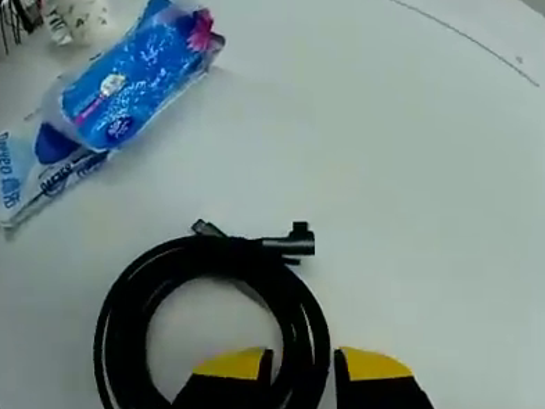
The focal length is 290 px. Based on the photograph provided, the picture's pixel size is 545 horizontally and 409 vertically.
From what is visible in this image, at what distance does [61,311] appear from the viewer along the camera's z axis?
0.427 ft

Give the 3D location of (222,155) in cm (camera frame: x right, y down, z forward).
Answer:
(-3.0, -2.9, 17.3)

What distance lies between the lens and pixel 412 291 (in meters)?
0.13

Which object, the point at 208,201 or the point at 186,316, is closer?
the point at 186,316

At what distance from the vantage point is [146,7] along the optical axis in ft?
0.61

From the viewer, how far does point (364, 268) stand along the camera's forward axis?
0.459 ft

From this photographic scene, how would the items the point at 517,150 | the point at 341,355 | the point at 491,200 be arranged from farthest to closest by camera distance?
the point at 517,150, the point at 491,200, the point at 341,355

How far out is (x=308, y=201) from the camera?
0.517 feet

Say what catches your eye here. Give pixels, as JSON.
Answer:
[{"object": "coiled cable", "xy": [212, 312]}]

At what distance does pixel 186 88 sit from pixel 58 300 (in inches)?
6.59

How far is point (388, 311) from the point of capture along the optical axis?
12.9 centimetres

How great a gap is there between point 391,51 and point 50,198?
0.30 m

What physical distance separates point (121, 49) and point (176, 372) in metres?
0.22

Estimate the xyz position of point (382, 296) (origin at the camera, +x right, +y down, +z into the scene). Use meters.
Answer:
(0.054, 0.045, 0.133)

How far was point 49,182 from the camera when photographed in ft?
0.52

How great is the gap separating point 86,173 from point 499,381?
0.29 metres

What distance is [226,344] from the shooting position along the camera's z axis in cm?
12.5

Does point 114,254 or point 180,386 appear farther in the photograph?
point 114,254
